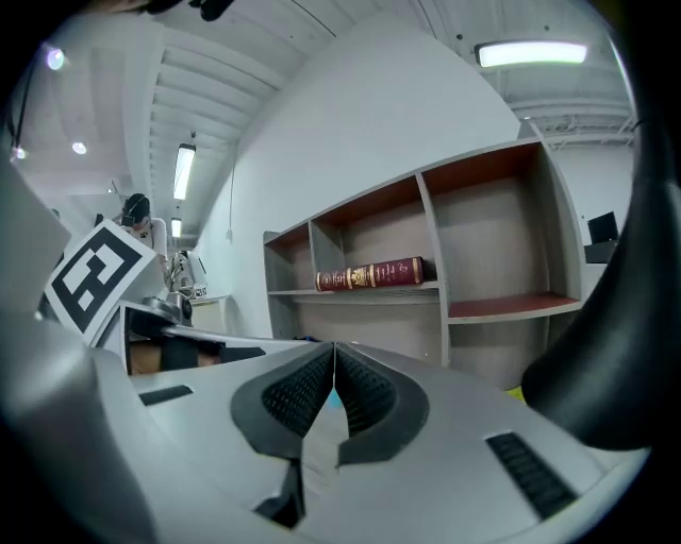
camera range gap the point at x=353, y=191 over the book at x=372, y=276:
22.8cm
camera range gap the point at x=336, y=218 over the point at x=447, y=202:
12.5cm
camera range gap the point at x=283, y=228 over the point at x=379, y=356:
69.2cm
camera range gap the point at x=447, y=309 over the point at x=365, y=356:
15.4cm
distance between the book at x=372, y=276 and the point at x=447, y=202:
27.0cm
